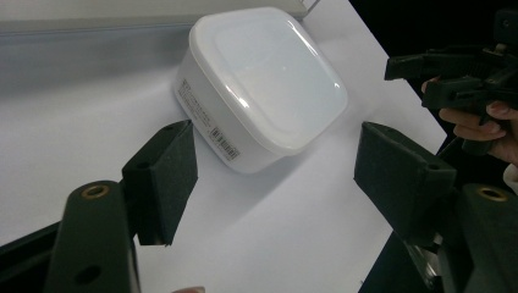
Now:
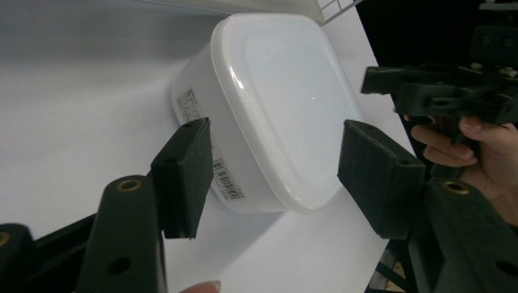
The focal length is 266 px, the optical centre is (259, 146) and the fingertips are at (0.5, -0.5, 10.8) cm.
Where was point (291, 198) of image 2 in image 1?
[282, 148]
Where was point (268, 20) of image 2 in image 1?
[233, 16]
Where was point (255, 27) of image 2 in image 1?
[223, 23]
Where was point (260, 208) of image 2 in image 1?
[262, 161]
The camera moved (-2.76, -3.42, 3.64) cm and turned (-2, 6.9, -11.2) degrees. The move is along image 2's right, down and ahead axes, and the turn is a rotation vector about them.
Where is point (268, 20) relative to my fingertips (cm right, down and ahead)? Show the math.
In image 1: (233, 16)
Lens distortion: small
With the camera's turn undone = (233, 16) rotated by (2, -6.9, 11.2) degrees = (227, -3)
Shift in x = 227 − 268 = -41 px
Pixels from centre = 227 − 259 = -32 px
Depth = (focal length × move right − pixels from centre × move ahead) / shift = (266 × (-2.76) − (-32) × 3.64) / (-41) = (-734.16 − (-116.48)) / (-41) = -617.68 / (-41) = 15.1 cm
Right of the camera = (x − centre x) × depth / focal length = (268 − 259) × 15.1 / 266 = 0.5 cm
Down from the camera = (y − centre y) × depth / focal length = (20 − 146) × 15.1 / 266 = -7.2 cm
Offset = (right, down, depth) − fingertips = (0.5, -7.2, 15.1) − (0.5, -0.5, 10.8) = (0.0, -6.7, 4.3) cm
Would closing now pinch that exact spot? no
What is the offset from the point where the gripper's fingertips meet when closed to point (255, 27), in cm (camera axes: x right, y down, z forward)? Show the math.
In image 1: (223, 23)
Lens distortion: small
With the camera's turn undone = (223, 23) rotated by (2, -6.9, 11.2) degrees = (216, 1)
Shift in x = 216 − 255 = -39 px
Pixels from centre = 216 − 259 = -43 px
Depth = (focal length × move right − pixels from centre × move ahead) / shift = (266 × (-2.76) − (-43) × 3.64) / (-39) = (-734.16 − (-156.52)) / (-39) = -577.64 / (-39) = 14.8 cm
Right of the camera = (x − centre x) × depth / focal length = (255 − 259) × 14.8 / 266 = -0.2 cm
Down from the camera = (y − centre y) × depth / focal length = (27 − 146) × 14.8 / 266 = -6.6 cm
Offset = (right, down, depth) − fingertips = (-0.2, -6.6, 14.8) − (0.5, -0.5, 10.8) = (-0.7, -6.1, 4.0) cm
Would closing now pinch that exact spot? no
